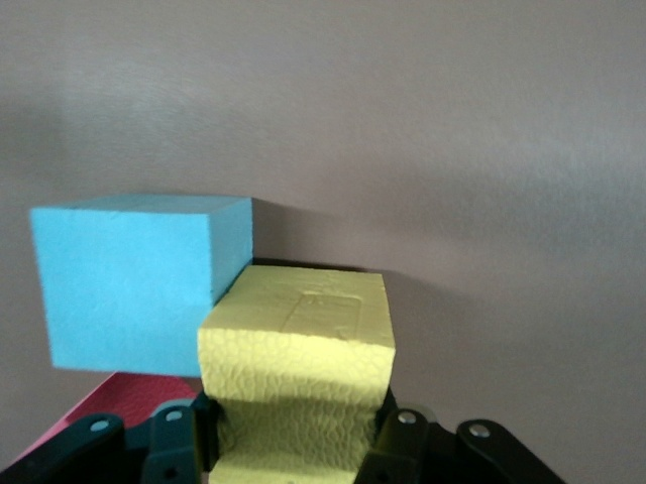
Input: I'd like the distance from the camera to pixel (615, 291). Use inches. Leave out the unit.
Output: 7.0
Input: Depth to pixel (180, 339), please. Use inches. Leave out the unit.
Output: 5.3
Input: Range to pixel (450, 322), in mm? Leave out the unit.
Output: 188
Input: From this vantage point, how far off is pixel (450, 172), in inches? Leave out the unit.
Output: 6.8
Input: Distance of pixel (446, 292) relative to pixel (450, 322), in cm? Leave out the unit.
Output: 1.5
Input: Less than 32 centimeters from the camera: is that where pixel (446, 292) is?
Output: yes
